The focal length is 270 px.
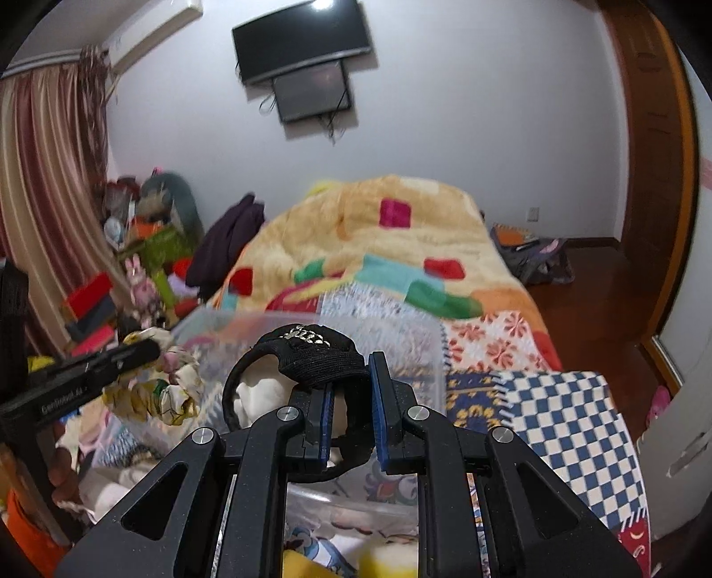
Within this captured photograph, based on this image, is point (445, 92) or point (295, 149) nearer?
point (445, 92)

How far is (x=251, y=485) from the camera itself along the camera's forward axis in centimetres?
4.9

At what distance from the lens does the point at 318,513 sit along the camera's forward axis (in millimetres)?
148

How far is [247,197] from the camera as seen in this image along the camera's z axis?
1033 mm

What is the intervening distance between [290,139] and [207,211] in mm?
758

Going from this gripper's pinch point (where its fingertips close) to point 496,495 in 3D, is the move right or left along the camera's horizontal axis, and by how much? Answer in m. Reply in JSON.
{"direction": "right", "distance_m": 0.036}

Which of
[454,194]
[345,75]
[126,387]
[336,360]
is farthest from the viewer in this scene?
[345,75]

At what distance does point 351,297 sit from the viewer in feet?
1.19

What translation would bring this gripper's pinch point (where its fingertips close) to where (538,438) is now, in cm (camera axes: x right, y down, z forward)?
(16.0, 8.5, 3.9)

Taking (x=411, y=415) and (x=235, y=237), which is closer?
(x=411, y=415)

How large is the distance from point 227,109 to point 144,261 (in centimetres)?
103.2

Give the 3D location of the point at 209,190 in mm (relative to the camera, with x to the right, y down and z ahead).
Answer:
(-911, -687, 1556)

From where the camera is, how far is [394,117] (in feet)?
4.03

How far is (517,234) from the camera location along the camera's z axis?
1254 mm

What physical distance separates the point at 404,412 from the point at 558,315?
1323 millimetres

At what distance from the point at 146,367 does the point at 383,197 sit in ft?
2.28

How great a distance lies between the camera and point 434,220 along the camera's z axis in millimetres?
699

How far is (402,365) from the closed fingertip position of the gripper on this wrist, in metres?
0.17

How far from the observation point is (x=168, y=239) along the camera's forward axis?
142.4 cm

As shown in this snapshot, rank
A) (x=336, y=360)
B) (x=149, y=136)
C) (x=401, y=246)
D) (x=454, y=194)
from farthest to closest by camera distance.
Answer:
1. (x=149, y=136)
2. (x=454, y=194)
3. (x=401, y=246)
4. (x=336, y=360)

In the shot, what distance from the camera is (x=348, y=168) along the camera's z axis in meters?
1.43

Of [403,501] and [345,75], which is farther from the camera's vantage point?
[345,75]

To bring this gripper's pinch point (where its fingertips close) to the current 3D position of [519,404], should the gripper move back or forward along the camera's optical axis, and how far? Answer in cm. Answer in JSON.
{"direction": "forward", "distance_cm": 7.3}

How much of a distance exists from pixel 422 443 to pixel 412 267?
0.49m

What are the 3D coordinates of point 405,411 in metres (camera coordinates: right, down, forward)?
(0.018, 0.036, 0.080)

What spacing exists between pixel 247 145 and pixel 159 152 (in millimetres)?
729

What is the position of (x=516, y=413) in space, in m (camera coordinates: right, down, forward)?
(0.150, 0.105, 0.196)
